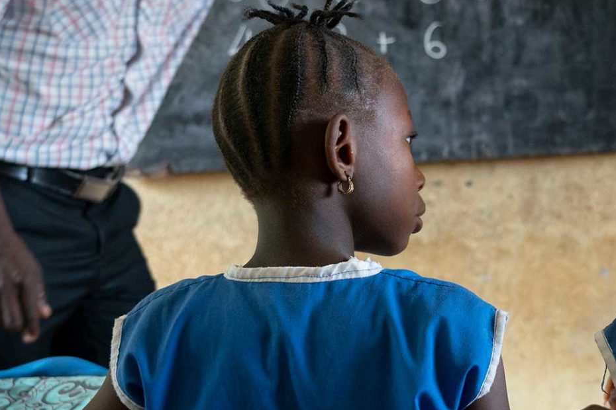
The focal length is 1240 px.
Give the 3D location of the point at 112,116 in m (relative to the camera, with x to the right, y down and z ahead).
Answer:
(-0.37, -0.17, 2.40)

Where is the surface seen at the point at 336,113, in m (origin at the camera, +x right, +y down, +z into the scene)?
(0.03, -0.09, 1.21)

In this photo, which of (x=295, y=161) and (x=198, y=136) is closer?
(x=295, y=161)

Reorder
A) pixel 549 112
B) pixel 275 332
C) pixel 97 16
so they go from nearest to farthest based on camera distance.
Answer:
pixel 275 332 < pixel 97 16 < pixel 549 112

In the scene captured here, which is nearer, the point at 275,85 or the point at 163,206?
the point at 275,85

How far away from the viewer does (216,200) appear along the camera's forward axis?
3.04 meters

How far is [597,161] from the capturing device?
9.28ft

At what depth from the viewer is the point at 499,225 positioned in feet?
9.51

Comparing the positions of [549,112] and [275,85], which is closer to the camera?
[275,85]

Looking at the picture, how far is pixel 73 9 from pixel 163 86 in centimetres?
25

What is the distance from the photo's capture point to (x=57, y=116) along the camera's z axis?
7.68 ft

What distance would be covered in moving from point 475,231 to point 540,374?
0.37 m

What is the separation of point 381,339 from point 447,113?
1801 millimetres

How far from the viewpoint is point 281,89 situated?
1208 mm

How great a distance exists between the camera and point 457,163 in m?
2.90

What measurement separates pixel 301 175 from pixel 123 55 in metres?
1.29

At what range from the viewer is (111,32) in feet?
7.85

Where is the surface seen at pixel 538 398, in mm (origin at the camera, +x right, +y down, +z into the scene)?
(543, 457, 2922)

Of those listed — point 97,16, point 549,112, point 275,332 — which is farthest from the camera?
point 549,112

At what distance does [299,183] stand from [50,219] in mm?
1205

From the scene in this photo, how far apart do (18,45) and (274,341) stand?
138 cm

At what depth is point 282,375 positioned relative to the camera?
3.70ft

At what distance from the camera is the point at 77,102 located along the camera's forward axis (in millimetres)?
2355
